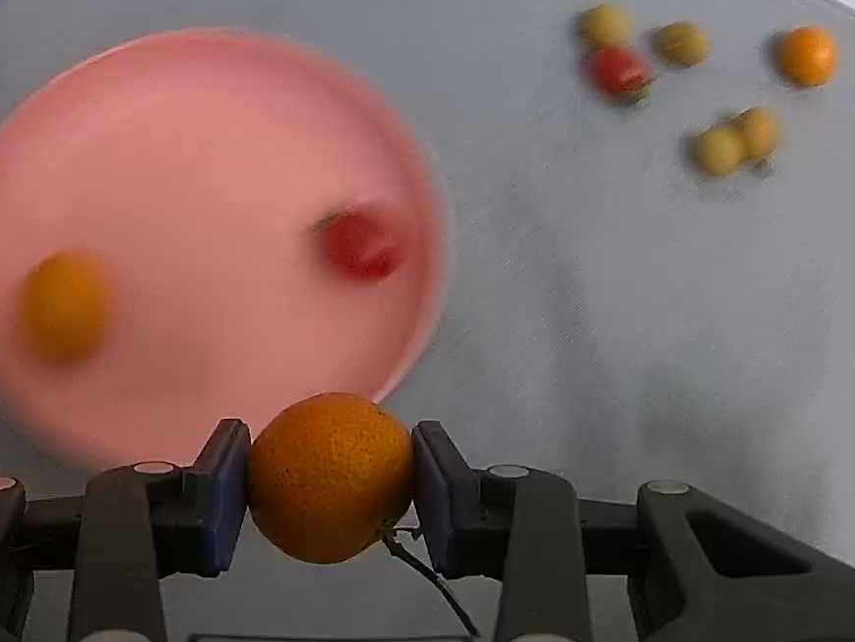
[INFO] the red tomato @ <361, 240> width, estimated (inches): 1.3
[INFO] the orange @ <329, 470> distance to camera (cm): 12.5
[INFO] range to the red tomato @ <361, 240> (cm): 28.9
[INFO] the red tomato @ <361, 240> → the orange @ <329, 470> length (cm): 17.1
